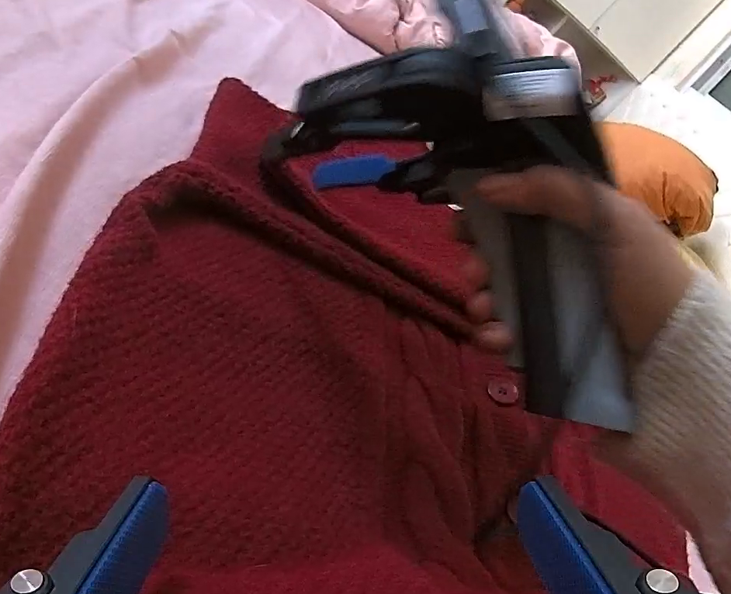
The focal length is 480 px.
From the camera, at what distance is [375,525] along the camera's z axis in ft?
0.642

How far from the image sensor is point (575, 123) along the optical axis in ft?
0.505

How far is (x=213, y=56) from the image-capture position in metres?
0.429

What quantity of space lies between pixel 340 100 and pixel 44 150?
0.155m

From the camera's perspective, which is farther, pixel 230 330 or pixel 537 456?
pixel 537 456

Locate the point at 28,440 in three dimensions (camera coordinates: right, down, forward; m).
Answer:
(-0.109, 0.044, 0.121)

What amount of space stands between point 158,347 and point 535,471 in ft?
0.748

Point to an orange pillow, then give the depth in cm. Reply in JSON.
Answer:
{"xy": [663, 181], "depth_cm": 85.6}

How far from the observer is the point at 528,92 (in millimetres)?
152

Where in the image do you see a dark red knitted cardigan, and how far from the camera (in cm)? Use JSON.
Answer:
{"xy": [264, 366], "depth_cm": 21.9}

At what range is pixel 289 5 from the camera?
72.4cm

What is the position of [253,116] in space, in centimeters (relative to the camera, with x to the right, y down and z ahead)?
(-8.4, -14.1, 34.4)

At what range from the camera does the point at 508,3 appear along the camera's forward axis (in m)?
1.455

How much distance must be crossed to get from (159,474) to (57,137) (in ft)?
0.619

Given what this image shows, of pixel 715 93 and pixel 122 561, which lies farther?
pixel 715 93

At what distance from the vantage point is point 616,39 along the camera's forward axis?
1466mm

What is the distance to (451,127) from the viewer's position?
0.173m

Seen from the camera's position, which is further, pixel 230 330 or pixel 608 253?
pixel 230 330

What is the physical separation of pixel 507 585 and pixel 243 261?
0.723ft
